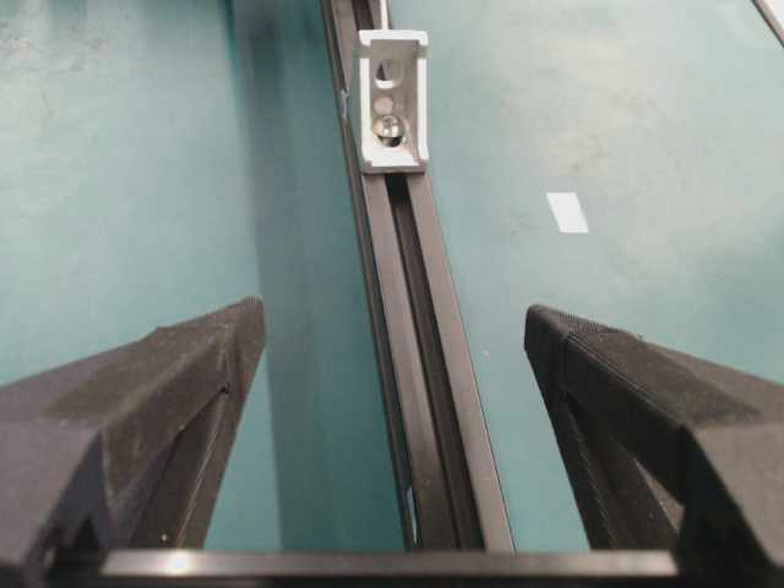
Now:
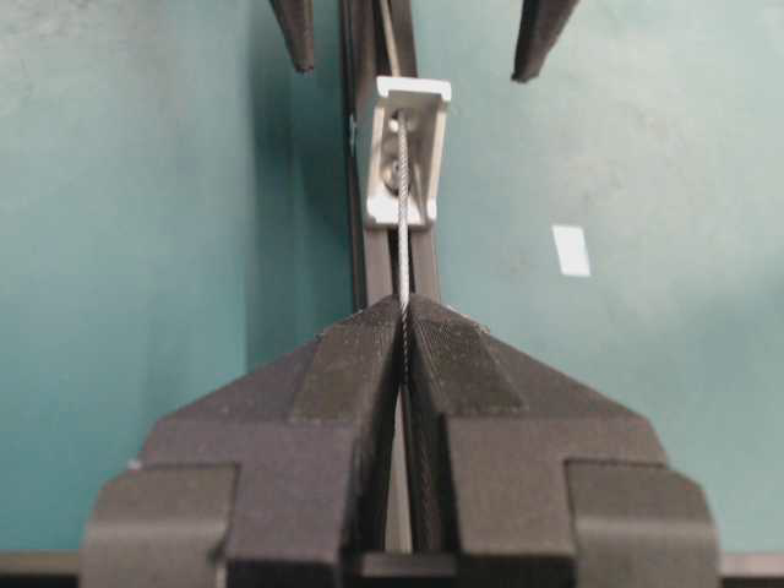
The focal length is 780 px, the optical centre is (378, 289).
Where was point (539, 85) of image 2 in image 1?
[518, 79]
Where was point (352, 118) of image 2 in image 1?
[342, 91]
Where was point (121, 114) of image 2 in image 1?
[134, 128]
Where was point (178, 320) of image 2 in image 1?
[197, 292]
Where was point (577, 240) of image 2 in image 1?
[572, 203]
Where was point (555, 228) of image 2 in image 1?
[550, 195]
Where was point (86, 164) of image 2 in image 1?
[104, 169]
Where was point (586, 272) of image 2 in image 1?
[584, 229]
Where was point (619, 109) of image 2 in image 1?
[596, 94]
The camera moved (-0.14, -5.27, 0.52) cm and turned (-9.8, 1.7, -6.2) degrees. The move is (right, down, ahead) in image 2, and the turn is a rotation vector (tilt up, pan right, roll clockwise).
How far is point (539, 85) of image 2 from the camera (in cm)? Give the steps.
In image 1: (518, 79)
Lens distortion: small
Corrected for the turn = (518, 79) rotated by (9.8, -1.7, 6.2) degrees = (533, -54)
Parallax in y = -54 - 85 = -139 px
Pixels from centre = -54 - 289 = -343 px
Depth = (focal length × move down - pixels from centre × move ahead) / parallax = (780 × (-5.27) - (-343) × 0.52) / (-139) = (-4110.6 - (-178.36)) / (-139) = -3932.24 / (-139) = 28.3 cm
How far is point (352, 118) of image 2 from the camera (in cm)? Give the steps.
In image 1: (342, 91)
Lens distortion: small
Corrected for the turn = (342, 91) rotated by (9.8, -1.7, 6.2) degrees = (346, -63)
Parallax in y = -63 - 118 = -181 px
Pixels from centre = -63 - 289 = -352 px
Depth = (focal length × move down - pixels from centre × move ahead) / parallax = (780 × (-5.27) - (-352) × 0.52) / (-181) = (-4110.6 - (-183.04)) / (-181) = -3927.56 / (-181) = 21.7 cm
